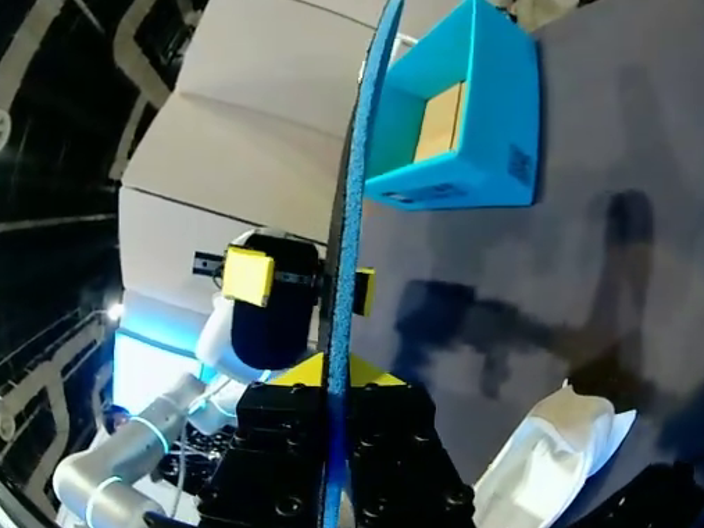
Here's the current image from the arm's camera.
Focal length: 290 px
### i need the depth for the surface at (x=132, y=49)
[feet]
8.7 ft

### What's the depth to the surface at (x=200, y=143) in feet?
4.6 ft

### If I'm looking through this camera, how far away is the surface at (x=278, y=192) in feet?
5.1 ft

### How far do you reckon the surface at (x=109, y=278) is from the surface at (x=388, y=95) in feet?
19.8 ft

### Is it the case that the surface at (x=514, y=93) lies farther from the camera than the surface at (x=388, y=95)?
no

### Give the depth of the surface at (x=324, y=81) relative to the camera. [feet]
5.1 ft

